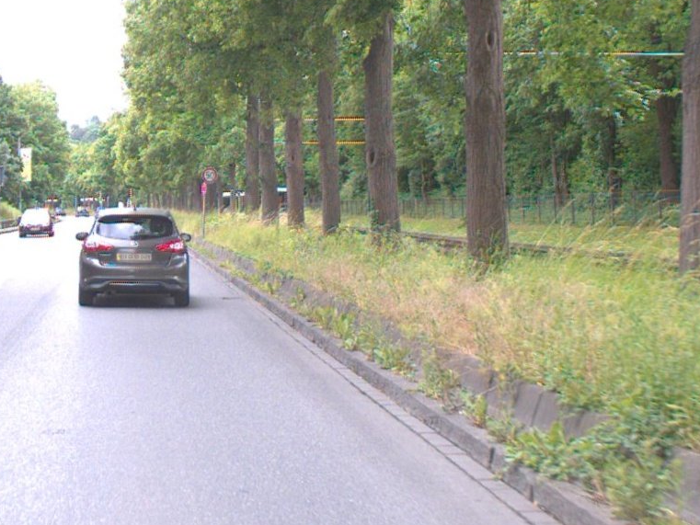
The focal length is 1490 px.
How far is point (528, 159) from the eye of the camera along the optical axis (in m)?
71.4

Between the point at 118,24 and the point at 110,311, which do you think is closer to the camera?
the point at 110,311

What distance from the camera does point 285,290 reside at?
25.5 metres

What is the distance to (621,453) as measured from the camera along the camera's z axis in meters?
7.67

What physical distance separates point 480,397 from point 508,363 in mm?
1165

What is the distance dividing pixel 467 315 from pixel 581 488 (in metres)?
5.08

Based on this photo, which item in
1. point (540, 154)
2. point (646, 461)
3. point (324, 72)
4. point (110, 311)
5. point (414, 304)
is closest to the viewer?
point (646, 461)

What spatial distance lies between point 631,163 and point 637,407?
164 feet

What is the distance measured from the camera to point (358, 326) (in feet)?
51.4

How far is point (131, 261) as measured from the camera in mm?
22488

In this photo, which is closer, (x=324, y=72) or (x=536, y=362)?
(x=536, y=362)

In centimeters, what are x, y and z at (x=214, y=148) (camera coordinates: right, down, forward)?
(-611, -494, 6717)

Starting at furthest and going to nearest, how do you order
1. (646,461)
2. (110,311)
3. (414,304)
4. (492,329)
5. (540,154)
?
(540,154) → (110,311) → (414,304) → (492,329) → (646,461)

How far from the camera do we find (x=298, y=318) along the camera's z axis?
19.9 meters

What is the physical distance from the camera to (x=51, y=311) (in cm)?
2217

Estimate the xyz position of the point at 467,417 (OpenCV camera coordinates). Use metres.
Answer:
(0.80, 1.01, 10.43)

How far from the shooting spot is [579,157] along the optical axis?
6134 centimetres

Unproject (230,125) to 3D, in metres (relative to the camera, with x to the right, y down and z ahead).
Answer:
(-5.71, -6.27, 71.11)

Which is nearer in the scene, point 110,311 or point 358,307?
point 358,307

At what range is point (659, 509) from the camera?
700 cm

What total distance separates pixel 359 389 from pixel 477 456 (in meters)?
3.52

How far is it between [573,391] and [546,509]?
141 centimetres

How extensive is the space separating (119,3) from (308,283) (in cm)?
1606
